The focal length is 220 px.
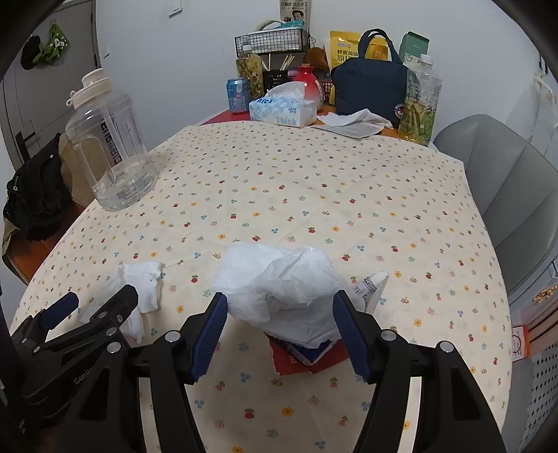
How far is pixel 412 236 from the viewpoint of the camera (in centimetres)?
20.5

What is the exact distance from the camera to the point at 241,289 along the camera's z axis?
12.5 centimetres

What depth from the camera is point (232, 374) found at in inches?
5.05

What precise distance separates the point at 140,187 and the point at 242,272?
10.24 inches

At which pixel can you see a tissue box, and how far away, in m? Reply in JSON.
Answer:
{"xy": [284, 108], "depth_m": 0.397}

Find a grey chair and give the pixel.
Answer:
[506,181]

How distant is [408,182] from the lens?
277 millimetres

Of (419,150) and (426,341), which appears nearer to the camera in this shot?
(426,341)

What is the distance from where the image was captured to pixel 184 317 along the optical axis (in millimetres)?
158

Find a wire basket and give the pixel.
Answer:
[272,40]

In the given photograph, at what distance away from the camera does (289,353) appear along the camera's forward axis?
4.92 inches

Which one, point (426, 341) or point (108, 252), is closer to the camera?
point (426, 341)

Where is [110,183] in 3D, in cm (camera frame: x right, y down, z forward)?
(-25.4, -8.4, 24.2)

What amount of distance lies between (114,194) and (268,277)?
29.4 centimetres

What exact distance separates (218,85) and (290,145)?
76.2 cm

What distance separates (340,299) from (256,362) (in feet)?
0.266

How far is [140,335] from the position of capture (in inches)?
5.44

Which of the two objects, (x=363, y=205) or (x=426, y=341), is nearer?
(x=426, y=341)

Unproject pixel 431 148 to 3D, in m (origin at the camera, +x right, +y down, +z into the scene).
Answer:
(0.386, -0.228, 0.402)

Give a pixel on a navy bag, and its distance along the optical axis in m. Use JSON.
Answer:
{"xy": [370, 84], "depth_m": 0.398}

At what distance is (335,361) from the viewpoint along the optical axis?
0.427 ft

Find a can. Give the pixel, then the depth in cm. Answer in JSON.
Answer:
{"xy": [238, 95], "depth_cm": 51.2}
